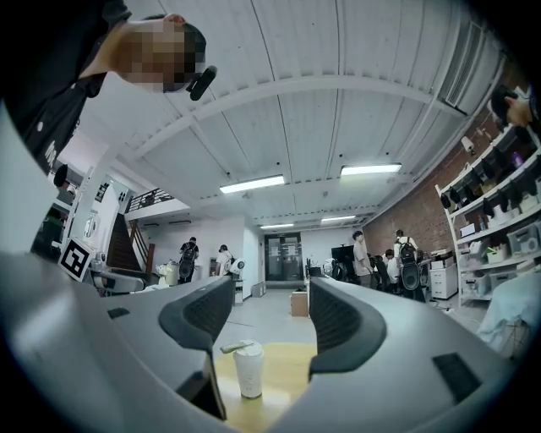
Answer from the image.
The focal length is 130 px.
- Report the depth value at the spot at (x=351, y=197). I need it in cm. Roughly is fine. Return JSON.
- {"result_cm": 358}
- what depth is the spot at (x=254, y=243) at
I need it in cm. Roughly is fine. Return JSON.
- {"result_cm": 512}
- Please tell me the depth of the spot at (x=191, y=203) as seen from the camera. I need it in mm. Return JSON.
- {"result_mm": 3354}
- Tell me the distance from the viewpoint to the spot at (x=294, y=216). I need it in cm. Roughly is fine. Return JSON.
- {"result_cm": 491}
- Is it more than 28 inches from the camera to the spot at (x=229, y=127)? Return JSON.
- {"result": true}
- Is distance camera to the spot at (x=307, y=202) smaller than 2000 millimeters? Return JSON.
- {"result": false}
